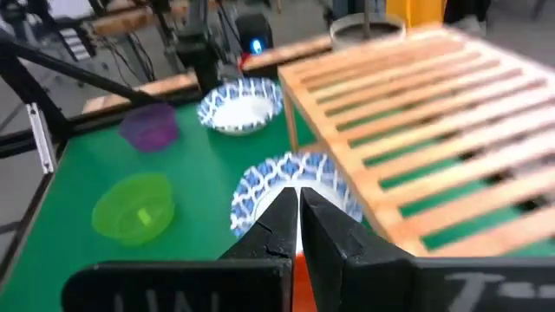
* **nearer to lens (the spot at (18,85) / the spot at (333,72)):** the spot at (333,72)
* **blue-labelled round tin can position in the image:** no blue-labelled round tin can in view
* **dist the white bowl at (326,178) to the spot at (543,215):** 10.6in
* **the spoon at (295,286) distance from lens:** not in the image
